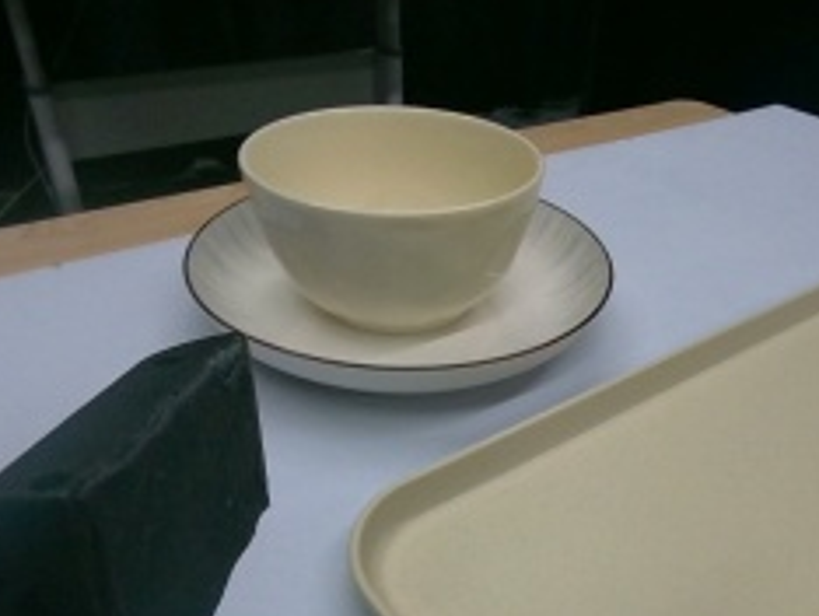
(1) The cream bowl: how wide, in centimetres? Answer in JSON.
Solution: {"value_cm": 10.2}
